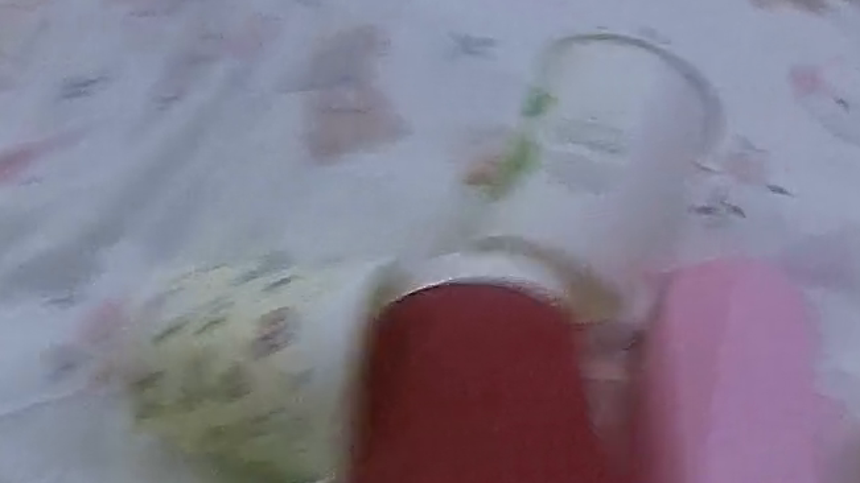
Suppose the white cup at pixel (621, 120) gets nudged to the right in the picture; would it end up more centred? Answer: No
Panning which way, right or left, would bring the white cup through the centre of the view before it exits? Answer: Right
